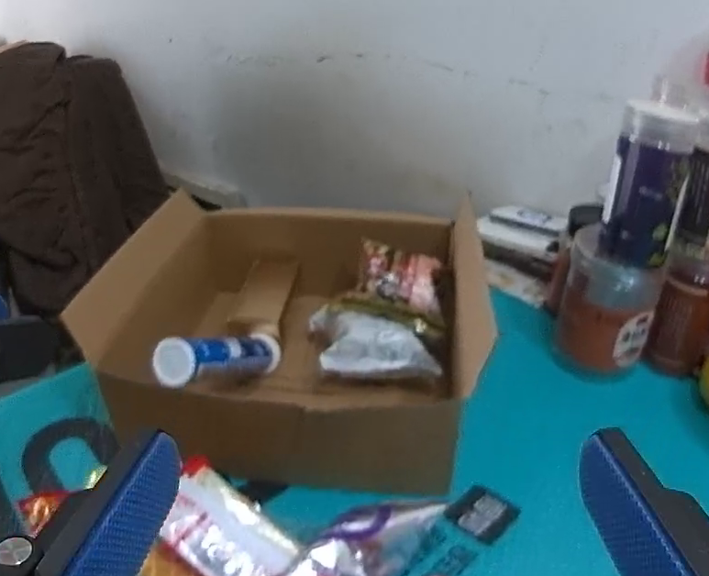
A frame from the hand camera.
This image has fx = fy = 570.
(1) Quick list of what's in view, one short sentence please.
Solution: A cardboard box, a blue tube with a white end, snack packets, jars, a dark brown cloth and blue gripper fingers on a teal surface.
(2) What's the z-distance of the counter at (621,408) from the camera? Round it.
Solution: Around 41 centimeters
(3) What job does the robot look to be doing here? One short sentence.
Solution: It seems to be packing snacks and other items into a cardboard box.
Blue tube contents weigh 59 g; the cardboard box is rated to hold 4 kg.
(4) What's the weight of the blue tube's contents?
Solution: 59 g
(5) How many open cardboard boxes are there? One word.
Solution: One
